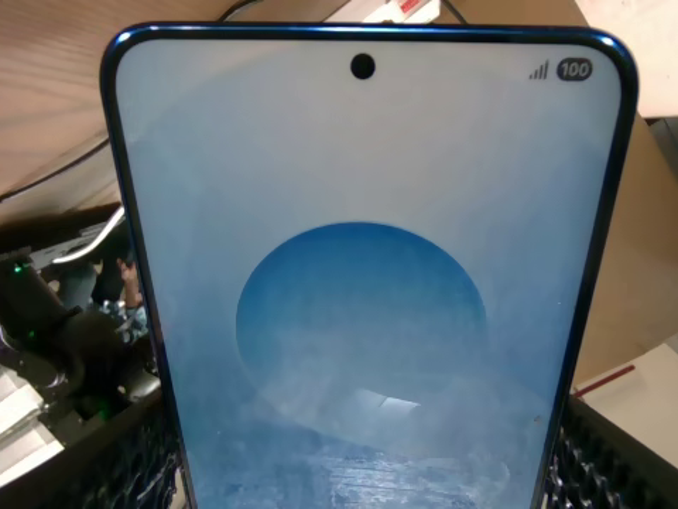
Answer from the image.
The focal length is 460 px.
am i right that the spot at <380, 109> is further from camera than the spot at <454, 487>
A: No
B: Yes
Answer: A
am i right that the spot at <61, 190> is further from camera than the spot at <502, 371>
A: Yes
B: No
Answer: A
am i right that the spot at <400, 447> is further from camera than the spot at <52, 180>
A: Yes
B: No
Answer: B
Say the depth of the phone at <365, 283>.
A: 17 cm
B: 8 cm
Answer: B
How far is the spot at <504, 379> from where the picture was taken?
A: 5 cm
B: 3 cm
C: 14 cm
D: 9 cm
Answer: D
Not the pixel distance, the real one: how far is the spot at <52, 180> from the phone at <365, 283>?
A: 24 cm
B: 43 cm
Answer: B
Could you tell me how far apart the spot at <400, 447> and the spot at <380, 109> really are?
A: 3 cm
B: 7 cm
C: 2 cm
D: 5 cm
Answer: B
